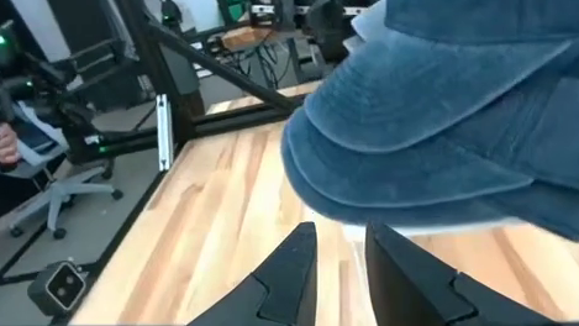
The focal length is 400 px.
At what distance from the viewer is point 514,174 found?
200 mm

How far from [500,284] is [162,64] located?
68.0cm

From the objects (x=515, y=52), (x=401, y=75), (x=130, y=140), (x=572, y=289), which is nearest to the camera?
(x=515, y=52)

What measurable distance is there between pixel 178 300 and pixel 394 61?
1.189 ft

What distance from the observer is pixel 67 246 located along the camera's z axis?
2420mm

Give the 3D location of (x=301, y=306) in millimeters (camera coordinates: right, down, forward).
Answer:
(2, 24, 66)

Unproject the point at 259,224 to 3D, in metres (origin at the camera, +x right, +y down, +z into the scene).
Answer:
(-0.039, 0.082, 0.537)

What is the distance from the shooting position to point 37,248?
2.512 m

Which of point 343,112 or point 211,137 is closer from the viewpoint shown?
point 343,112

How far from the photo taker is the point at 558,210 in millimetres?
196

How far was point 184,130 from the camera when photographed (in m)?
0.849

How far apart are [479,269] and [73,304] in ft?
1.499

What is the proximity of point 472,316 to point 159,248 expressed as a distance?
21.29 inches

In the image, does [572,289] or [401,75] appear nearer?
[401,75]

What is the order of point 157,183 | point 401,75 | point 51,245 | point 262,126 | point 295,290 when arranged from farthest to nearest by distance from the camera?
point 51,245 > point 262,126 > point 157,183 > point 401,75 > point 295,290

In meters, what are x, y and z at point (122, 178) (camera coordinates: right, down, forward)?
(-1.222, 0.116, 3.021)

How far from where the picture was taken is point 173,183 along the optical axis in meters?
0.708

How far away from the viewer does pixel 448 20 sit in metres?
0.208

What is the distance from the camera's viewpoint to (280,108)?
2.676 ft

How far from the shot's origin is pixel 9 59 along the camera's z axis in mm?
850

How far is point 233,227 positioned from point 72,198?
9.341ft

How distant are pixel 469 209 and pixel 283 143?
0.124 meters

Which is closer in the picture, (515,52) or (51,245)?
(515,52)
